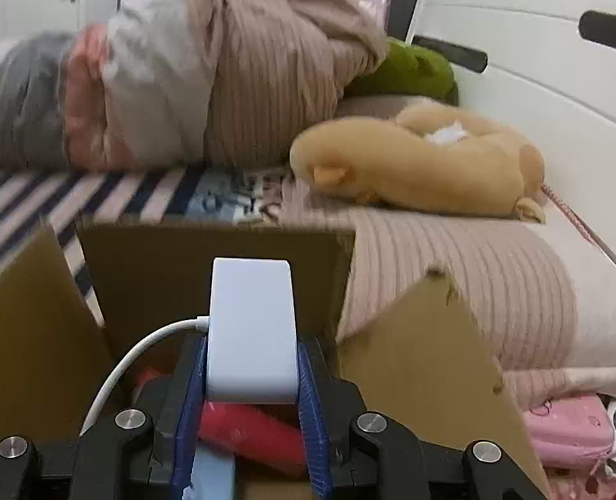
how far past the surface at x=350, y=237 is the surface at x=154, y=152, depth-wise
Tell me briefly.

Looks like 16.2 inches.

Given the surface at x=27, y=40 and the surface at x=68, y=30, return the one closer to the camera. Tell me briefly.

The surface at x=27, y=40, I think.

What's the depth of the surface at x=423, y=111 in this frame? Tell me briefly.

22.6 inches, roughly.

Which is nearer to us in this shot, the surface at x=86, y=293 or the surface at x=90, y=343? Answer in a sentence.

Pretty sure it's the surface at x=90, y=343.

Please determine how far apart the surface at x=423, y=111 and the surface at x=154, y=152 are. Answer in a sentence.

My estimate is 17.2 inches.

